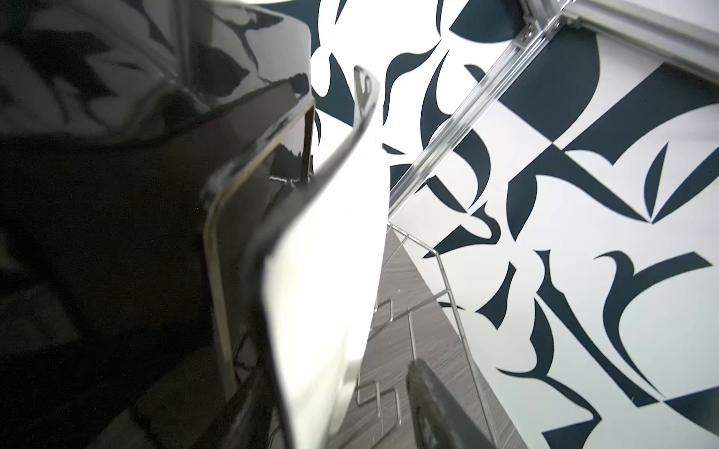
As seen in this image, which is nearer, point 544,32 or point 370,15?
point 370,15

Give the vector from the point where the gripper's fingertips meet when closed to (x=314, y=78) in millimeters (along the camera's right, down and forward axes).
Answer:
(-40, -244, 254)

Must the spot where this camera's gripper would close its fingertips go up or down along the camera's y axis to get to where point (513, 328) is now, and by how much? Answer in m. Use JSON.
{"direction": "down", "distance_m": 0.115}

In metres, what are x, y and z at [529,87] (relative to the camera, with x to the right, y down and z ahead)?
(0.328, -0.231, 0.441)

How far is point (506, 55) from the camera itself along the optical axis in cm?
44.6

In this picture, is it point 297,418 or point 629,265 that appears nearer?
point 297,418

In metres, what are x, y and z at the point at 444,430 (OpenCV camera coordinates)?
(0.025, 0.047, 0.062)

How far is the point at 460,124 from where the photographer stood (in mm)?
506

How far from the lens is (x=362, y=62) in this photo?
36.2cm

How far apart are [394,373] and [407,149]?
402 mm

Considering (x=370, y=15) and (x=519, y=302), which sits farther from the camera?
(x=519, y=302)

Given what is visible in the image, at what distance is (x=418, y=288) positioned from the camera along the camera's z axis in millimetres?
463

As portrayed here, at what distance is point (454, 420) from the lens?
0.063m

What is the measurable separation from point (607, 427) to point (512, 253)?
249 millimetres

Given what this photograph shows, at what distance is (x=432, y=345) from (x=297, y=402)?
0.374 m

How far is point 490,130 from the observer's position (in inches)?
19.10

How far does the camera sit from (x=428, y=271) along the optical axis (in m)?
0.566

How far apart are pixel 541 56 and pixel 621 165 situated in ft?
0.705

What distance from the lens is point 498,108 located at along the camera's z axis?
47.8cm

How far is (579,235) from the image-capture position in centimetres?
38.2

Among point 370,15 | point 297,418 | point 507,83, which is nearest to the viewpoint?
point 297,418

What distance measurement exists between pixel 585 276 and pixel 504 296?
11.5 centimetres

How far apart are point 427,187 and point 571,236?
10.51 inches

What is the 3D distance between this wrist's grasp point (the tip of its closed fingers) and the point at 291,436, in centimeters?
2.6

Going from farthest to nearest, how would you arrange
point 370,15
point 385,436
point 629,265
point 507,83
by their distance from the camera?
1. point 507,83
2. point 629,265
3. point 370,15
4. point 385,436

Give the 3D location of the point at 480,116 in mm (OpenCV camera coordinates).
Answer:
(272, -207, 498)

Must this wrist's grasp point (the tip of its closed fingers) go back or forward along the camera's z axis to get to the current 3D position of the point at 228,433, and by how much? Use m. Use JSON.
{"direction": "back", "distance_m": 0.036}
